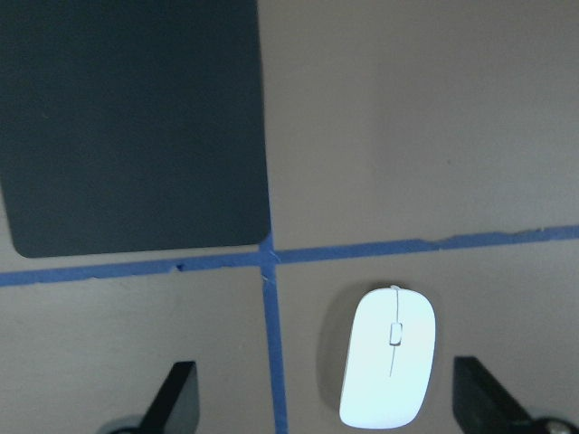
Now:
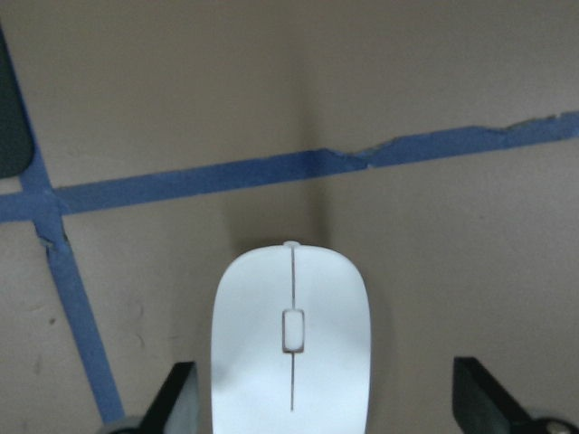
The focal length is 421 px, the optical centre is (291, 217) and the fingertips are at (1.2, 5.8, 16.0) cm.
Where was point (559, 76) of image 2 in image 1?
[544, 209]
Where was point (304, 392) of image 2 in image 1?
[397, 367]
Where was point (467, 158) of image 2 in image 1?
[492, 248]
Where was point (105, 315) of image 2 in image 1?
[285, 317]
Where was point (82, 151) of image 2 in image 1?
[292, 233]
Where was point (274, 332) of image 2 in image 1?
[386, 333]
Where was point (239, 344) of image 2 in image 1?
[366, 339]
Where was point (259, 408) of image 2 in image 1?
[372, 373]
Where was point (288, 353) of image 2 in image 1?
[392, 345]
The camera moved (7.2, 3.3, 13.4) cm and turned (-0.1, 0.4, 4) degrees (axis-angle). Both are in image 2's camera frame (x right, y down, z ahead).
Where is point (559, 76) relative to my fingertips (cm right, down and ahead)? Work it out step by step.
Match in image 1: (544, 209)
Lens distortion: small
Without the rotation = (544, 209) rotated by (0.1, -0.4, -4) degrees = (539, 191)
Shift in y = 191 - 76 = 115 px
Pixels from centre = 191 - 217 = -26 px
Depth = (focal length * move down - pixels from centre * move ahead) / shift = (421 * 3.3 - (-26) * 13.4) / 115 = (1389.3 - (-348.4)) / 115 = 1737.7 / 115 = 15.1 cm
Right of the camera = (x - centre x) * depth / focal length = (559 - 291) * 15.1 / 421 = 9.6 cm
Down from the camera = (y - centre y) * depth / focal length = (76 - 217) * 15.1 / 421 = -5.1 cm
Offset = (right, down, depth) - fingertips = (9.6, -5.1, 15.1) - (1.2, 5.8, 16.0) = (8.4, -10.9, -0.9) cm
Would the fingertips close on that exact spot? no
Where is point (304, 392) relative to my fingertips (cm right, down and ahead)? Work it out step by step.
Match in image 1: (397, 367)
Lens distortion: small
Without the rotation = (397, 367) rotated by (0.1, -0.4, -4) degrees = (404, 358)
Shift in x = 404 - 304 = 100 px
Pixels from centre = 404 - 291 = 113 px
Depth = (focal length * move right - pixels from centre * move ahead) / shift = (421 * 7.2 - 113 * 13.4) / 100 = (3031.2 - 1514.2) / 100 = 1517 / 100 = 15.2 cm
Right of the camera = (x - centre x) * depth / focal length = (304 - 291) * 15.2 / 421 = 0.5 cm
Down from the camera = (y - centre y) * depth / focal length = (392 - 217) * 15.2 / 421 = 6.3 cm
Offset = (right, down, depth) - fingertips = (0.5, 6.3, 15.2) - (1.2, 5.8, 16.0) = (-0.7, 0.5, -0.8) cm
Would the fingertips close on that exact spot? yes
